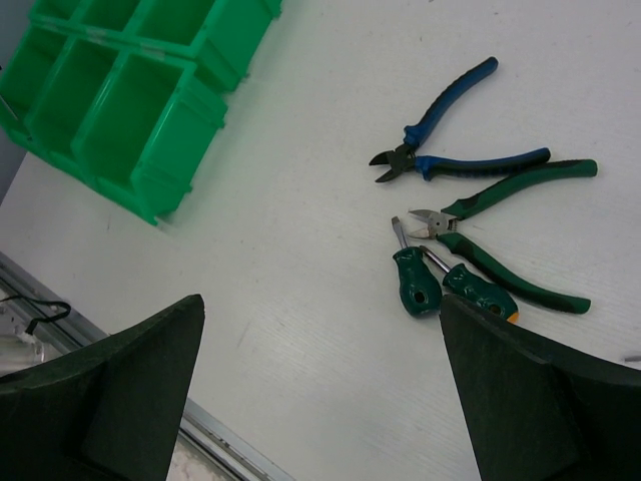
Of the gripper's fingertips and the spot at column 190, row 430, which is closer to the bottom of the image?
The spot at column 190, row 430.
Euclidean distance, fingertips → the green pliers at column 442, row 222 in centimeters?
Roughly 21.9 centimeters.
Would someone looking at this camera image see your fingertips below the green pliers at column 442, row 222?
Yes.
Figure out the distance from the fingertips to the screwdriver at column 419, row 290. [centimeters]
Roughly 18.3 centimeters.
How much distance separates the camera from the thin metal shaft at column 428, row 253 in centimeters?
Roughly 34.2 centimeters.
